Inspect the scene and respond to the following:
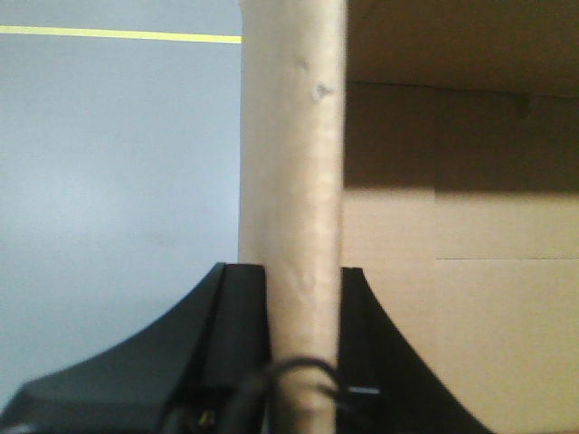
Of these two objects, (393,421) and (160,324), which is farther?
(160,324)

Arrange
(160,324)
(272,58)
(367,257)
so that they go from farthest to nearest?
(367,257), (272,58), (160,324)

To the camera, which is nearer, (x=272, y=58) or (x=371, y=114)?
(x=272, y=58)

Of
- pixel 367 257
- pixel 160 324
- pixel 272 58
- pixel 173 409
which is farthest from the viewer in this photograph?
pixel 367 257

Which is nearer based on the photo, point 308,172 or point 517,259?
point 308,172

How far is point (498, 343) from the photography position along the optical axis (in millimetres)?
329

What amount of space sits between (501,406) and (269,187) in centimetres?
30.8

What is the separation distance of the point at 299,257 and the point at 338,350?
1.9cm

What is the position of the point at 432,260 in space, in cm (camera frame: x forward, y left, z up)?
(33.0, -11.3, -4.7)

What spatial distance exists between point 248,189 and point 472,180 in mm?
242

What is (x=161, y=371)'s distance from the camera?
0.067 m

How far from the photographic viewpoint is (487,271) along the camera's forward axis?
0.338 meters

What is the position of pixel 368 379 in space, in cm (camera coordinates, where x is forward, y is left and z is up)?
(7.4, -1.5, -3.0)

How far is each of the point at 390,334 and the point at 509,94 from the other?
331mm

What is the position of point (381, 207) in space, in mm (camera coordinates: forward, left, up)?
(324, -74, -8)

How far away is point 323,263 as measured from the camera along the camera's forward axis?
86 mm

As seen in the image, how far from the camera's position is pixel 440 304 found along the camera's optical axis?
1.074 ft

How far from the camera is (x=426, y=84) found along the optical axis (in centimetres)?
32.5

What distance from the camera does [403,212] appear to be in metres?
0.326

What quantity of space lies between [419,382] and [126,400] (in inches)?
1.83

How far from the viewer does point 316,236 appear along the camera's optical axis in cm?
8.7

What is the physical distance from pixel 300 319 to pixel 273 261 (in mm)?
19

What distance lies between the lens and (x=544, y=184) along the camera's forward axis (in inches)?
14.11
